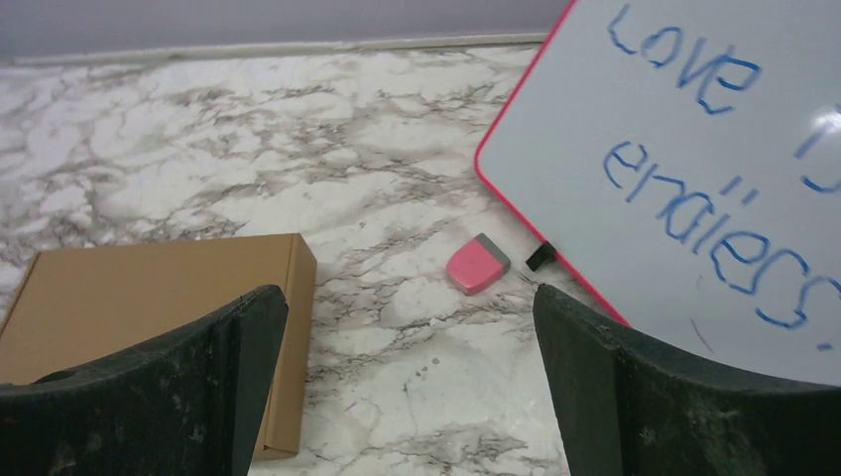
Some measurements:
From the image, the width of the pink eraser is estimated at 0.055 m.
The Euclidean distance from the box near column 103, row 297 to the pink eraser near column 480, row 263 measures 0.340 m.
